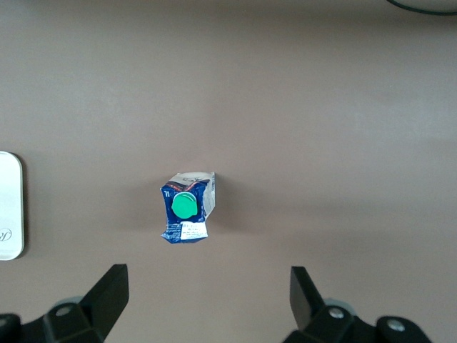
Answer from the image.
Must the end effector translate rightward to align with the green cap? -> No.
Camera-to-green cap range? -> 14.3 inches.
